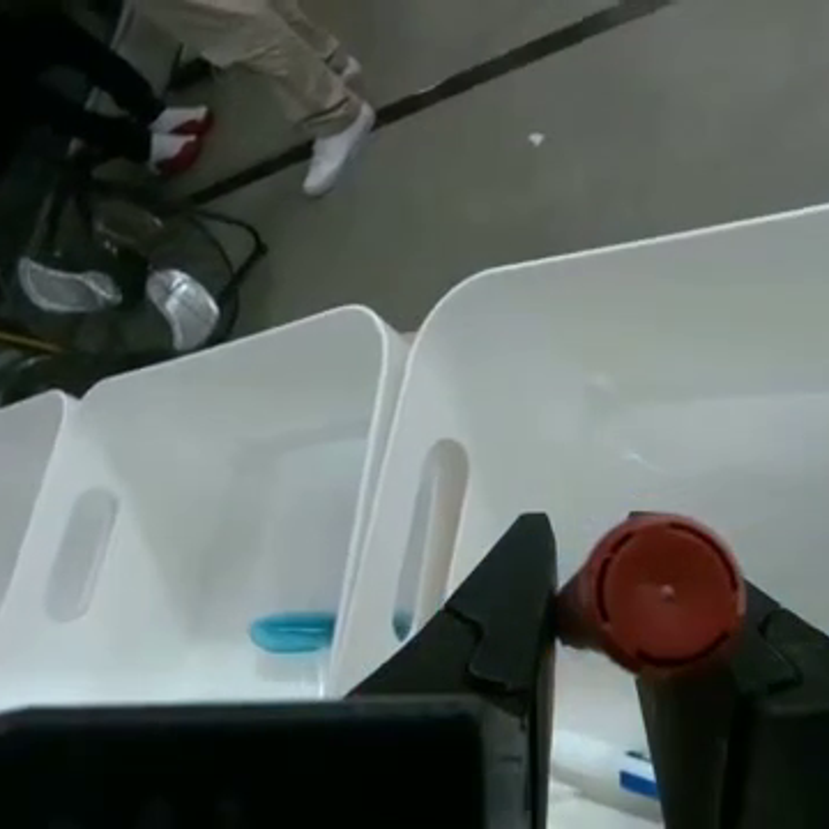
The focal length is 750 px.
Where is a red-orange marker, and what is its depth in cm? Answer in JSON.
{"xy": [666, 586], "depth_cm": 6.7}
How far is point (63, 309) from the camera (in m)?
1.78
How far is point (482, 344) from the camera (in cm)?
21.5
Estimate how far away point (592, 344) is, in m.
0.22
